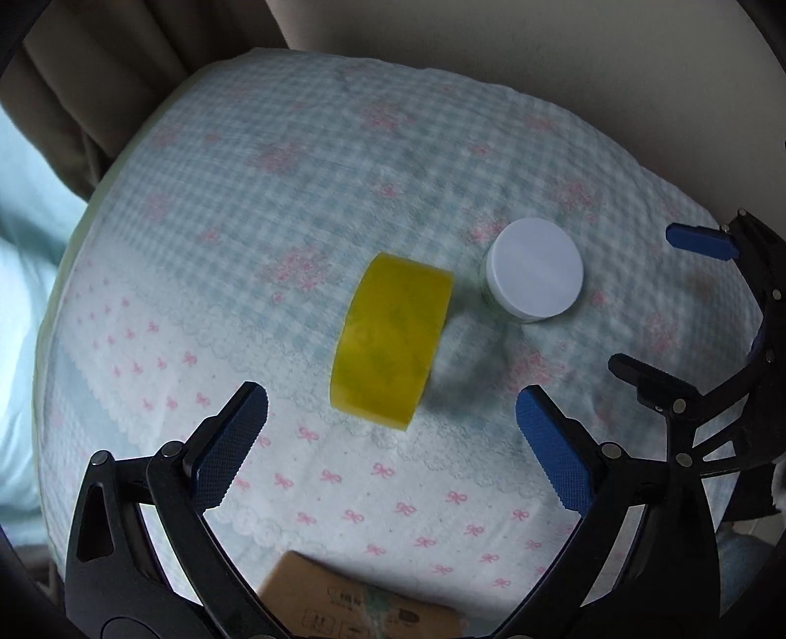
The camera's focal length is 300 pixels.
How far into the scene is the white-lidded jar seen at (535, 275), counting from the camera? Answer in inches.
~7.1 in
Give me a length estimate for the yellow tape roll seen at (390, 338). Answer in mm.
~84 mm
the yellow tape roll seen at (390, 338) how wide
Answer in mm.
~43 mm
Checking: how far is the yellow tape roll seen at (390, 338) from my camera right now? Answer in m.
~0.132 m
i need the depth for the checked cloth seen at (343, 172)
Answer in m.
~0.251 m
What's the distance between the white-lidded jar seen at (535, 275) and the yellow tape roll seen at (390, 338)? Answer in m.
~0.111 m
